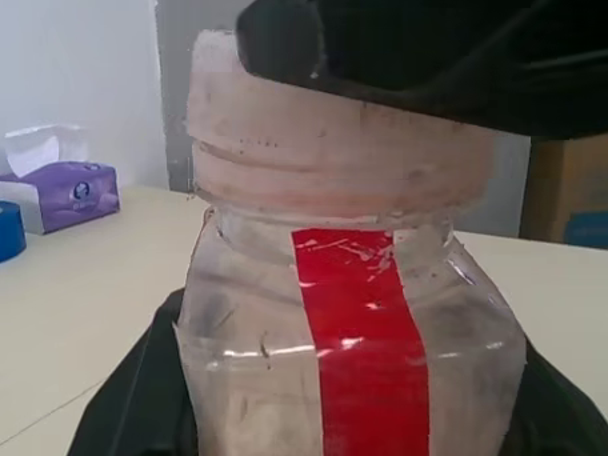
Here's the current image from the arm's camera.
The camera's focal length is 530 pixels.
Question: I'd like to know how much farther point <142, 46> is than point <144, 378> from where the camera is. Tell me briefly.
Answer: Around 75.2 cm deeper.

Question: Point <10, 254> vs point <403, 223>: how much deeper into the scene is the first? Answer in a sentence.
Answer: Point <10, 254> is 46.5 cm farther back.

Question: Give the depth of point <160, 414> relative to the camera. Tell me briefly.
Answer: Somewhere near 6.0 cm.

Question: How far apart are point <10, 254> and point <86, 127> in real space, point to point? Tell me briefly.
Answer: Roughly 28.1 cm in a straight line.

